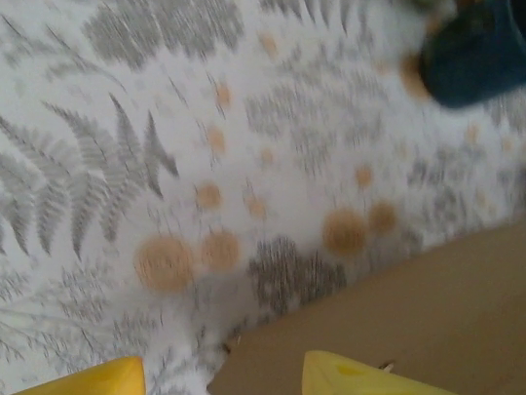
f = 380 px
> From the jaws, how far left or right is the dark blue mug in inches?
8.0 right
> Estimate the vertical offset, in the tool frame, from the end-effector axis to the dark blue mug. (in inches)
2.5 up
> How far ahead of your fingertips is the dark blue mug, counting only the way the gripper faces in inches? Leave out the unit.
10.4
